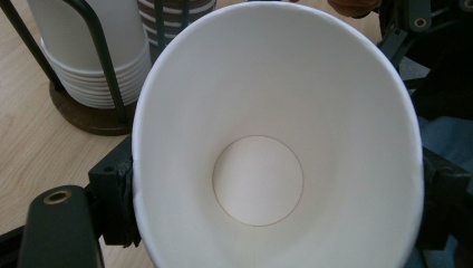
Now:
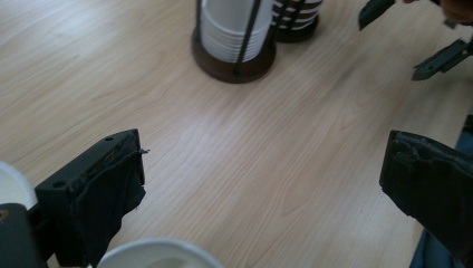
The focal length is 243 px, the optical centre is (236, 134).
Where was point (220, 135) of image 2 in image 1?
hidden
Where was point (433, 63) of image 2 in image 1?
moved
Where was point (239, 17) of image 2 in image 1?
[92, 51]
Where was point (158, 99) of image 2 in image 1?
[11, 190]
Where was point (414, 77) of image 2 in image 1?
hidden
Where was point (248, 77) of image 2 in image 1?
hidden
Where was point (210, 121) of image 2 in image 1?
hidden
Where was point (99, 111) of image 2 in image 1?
out of view
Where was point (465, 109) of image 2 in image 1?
hidden
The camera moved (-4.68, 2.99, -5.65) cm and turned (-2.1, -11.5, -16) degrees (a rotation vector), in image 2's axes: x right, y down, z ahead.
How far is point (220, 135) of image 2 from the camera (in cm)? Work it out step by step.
Same point in image 1: hidden, so can't triangulate
Depth ≈ 25.9 cm
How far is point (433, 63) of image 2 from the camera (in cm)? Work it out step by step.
Same point in image 1: it moved, so can't triangulate
Depth ≈ 20.2 cm
